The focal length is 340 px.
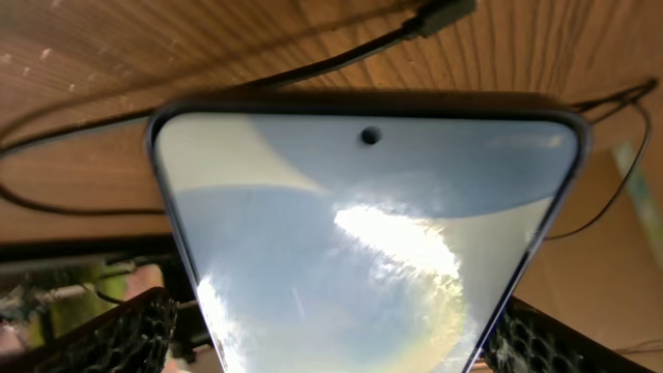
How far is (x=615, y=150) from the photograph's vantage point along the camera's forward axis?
0.794 metres

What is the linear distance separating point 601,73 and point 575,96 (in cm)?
4.3

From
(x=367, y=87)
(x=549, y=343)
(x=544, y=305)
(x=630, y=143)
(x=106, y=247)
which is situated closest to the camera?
(x=549, y=343)

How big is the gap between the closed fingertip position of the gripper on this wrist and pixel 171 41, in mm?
97

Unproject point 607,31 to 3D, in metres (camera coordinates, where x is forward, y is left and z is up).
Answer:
(0.175, -0.145, 0.082)

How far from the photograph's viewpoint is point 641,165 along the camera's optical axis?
2.374 ft

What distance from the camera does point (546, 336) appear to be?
7.0 cm

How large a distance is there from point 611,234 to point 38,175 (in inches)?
40.31

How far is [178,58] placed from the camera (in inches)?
4.63

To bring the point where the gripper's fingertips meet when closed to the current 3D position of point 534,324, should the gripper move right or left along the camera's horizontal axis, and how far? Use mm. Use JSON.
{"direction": "right", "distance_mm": 46}

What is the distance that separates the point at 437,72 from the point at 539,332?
0.453 feet

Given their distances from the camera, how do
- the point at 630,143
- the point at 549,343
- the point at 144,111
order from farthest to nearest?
the point at 630,143
the point at 144,111
the point at 549,343

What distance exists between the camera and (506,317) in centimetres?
8.6

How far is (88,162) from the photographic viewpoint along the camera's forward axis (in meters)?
0.183

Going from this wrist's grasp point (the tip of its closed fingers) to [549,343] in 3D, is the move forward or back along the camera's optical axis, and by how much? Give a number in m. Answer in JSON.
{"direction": "back", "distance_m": 0.026}

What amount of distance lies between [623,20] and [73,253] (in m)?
0.508

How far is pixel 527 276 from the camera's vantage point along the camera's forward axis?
838mm

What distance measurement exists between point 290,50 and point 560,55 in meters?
0.161

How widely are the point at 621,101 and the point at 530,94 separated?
0.526ft

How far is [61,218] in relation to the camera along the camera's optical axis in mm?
272

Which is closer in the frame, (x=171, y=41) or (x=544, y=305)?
(x=171, y=41)

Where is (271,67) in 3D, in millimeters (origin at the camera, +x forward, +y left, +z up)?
(136, 24, 48)

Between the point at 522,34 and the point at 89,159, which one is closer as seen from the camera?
the point at 522,34

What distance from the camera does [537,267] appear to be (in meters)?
0.832

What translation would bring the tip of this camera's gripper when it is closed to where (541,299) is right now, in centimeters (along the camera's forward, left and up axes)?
(72.8, -51.7, -24.4)

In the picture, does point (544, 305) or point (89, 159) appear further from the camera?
point (544, 305)

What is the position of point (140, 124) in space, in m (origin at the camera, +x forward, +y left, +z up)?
(0.157, 0.090, 0.029)
